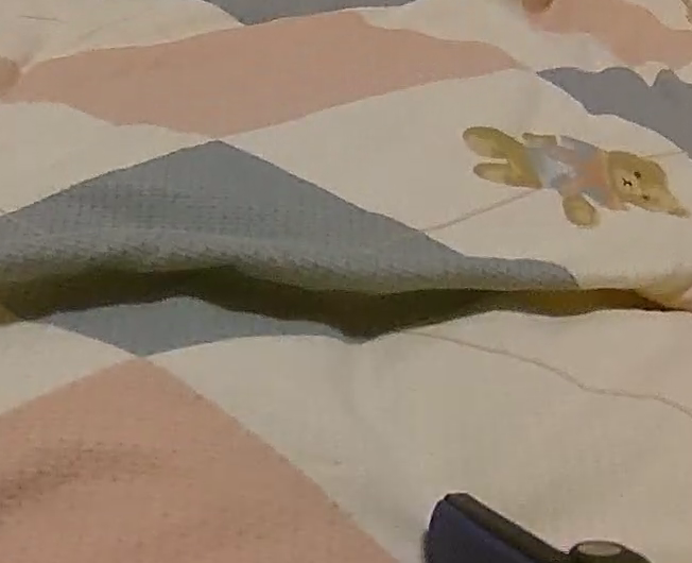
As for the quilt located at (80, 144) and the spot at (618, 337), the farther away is the quilt located at (80, 144).
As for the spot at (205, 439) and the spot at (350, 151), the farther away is the spot at (350, 151).
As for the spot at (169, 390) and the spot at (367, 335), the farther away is the spot at (367, 335).
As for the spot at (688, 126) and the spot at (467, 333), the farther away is the spot at (688, 126).
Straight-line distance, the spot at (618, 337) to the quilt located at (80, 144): one hundred seventy-seven millimetres.
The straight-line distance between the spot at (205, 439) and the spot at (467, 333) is seventy-eight millimetres.
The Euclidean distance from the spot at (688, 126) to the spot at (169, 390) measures two hundred seventy-five millimetres.
